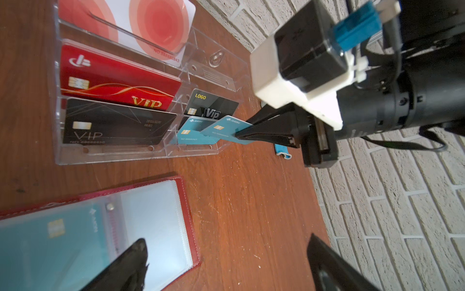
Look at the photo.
(1) Relative to the claw's center line in the wrist camera, how far up or down is the held credit card seen at (226, 131)?
Solution: 1.4 cm up
(2) Tell me how much farther the gripper must advance to line up with the red card holder seen at (186, 201).
Solution: 9.8 cm
(3) How far from the tips of my gripper is the teal credit card seen at (57, 231)?
Solution: 13.0 cm
(4) Give the straight-line distance between the filed teal card seen at (191, 133) and the tool tip.
Solution: 15.4 cm
(5) How far should I advance the hand so its fingertips are level with the held credit card seen at (226, 131)?
Solution: 14.2 cm
(6) Does the end effector need a leftward or rightward shift to align with the red card holder seen at (186, 201)?
Solution: left
